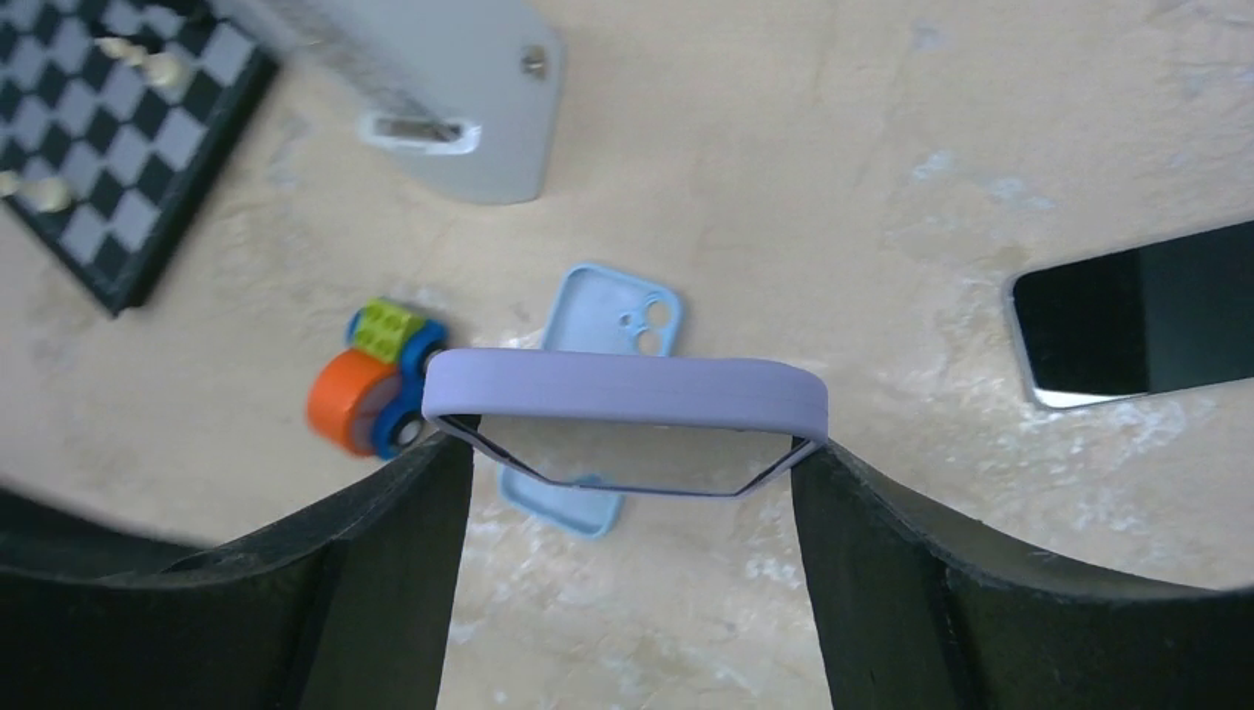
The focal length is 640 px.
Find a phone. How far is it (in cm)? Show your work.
Location: (1134, 318)
Edge pixels: (1128, 250), (1156, 392)
Size in pixels = √((1156 − 1128)² + (392 − 250)²) = 145 px
True size ≈ 6.8 cm
Depth = focal length × true size / size in pixels = 640 × 6.8 / 145 = 30.0 cm
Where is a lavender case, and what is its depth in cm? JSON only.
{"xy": [593, 400], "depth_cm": 9.8}
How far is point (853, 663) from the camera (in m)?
0.105
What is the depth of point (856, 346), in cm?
34.1
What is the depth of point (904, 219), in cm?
33.6
